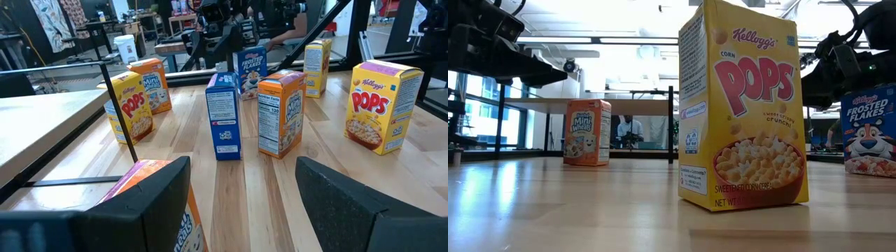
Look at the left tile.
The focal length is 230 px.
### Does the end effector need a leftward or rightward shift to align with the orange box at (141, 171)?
Left, that's it.

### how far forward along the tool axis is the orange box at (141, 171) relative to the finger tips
5 cm from the fingertips.

